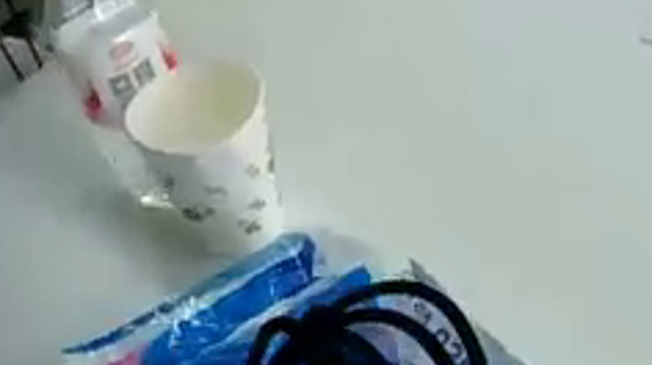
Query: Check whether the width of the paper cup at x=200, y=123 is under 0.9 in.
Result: Nope
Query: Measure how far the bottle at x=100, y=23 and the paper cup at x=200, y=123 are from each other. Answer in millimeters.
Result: 69 mm
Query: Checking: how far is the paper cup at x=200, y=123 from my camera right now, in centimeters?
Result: 28.0 cm
